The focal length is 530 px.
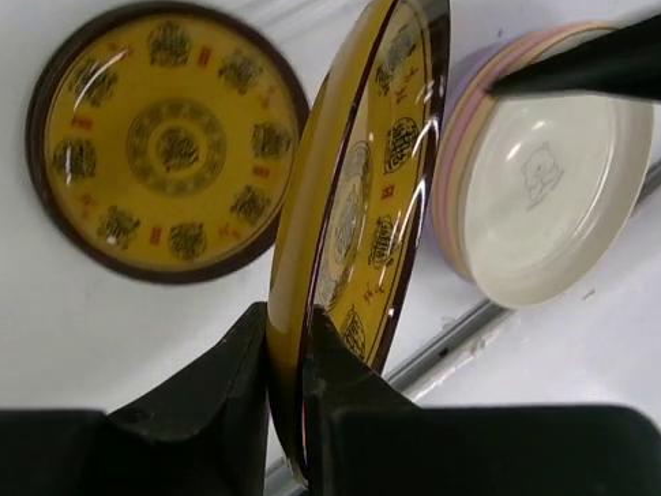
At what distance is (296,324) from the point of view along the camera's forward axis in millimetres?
109

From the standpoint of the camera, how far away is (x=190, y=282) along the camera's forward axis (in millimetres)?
310

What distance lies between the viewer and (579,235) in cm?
44.2

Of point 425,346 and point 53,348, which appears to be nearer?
point 53,348

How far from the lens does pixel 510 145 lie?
387 mm

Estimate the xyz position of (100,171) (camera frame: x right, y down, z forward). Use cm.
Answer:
(-12.1, -4.0, 27.5)

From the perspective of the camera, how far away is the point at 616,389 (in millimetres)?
661

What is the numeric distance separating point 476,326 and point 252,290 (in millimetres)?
227

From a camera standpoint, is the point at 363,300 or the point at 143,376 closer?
the point at 363,300

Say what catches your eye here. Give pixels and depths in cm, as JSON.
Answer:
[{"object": "brown-rimmed yellow plate", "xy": [364, 194], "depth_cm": 19.7}]

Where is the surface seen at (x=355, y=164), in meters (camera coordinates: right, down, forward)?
(0.008, -0.028, 0.183)

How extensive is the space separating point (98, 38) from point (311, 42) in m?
0.123

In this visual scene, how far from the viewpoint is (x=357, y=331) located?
8.00 inches

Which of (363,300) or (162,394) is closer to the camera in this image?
(162,394)

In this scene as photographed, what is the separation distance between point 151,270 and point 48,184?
0.071 m

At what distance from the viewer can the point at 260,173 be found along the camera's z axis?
0.317 metres

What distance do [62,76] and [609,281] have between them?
1.774 ft

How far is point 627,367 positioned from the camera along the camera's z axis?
0.657 meters
